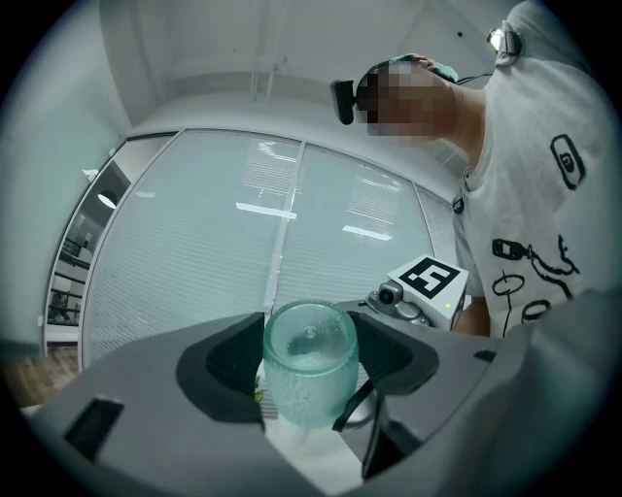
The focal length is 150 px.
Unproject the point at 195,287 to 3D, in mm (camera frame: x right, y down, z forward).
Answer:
(-469, 174, 501)

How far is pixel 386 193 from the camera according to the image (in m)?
1.004

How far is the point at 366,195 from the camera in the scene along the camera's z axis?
93.4 cm

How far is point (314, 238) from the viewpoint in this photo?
0.715m

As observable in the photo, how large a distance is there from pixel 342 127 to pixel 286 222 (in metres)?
1.348

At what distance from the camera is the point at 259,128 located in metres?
0.973

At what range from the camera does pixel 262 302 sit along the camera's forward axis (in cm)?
54.8

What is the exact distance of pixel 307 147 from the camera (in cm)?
100.6

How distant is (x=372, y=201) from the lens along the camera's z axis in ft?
3.043

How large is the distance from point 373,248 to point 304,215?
0.418 m

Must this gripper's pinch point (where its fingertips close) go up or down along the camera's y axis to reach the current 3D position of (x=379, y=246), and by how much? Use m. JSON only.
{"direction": "up", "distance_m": 0.051}

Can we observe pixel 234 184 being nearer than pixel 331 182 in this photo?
Yes

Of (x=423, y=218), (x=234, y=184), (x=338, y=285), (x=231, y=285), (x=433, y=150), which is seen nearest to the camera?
(x=231, y=285)

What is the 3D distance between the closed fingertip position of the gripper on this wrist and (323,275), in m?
0.552

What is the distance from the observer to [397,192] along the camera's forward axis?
41.35 inches

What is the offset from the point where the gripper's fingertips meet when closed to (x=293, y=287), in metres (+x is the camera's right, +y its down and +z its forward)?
(-0.081, 0.125, 0.491)

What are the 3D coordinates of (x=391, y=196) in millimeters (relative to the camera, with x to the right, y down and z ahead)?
(614, -375, 1005)

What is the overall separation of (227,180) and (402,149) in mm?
1963

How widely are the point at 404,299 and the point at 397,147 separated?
2.081 m

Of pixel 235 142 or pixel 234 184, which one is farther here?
pixel 235 142

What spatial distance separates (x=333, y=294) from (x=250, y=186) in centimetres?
70.6

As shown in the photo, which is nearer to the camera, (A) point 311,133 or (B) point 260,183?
(B) point 260,183

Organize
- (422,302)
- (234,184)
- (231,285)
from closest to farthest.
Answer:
(422,302) → (231,285) → (234,184)

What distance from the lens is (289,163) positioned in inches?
34.78

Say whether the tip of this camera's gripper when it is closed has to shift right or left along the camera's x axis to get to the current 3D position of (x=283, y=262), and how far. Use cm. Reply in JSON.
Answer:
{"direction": "left", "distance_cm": 12.6}

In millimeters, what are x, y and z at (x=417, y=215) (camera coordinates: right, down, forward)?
(852, -237, 1008)

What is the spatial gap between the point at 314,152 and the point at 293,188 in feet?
1.415
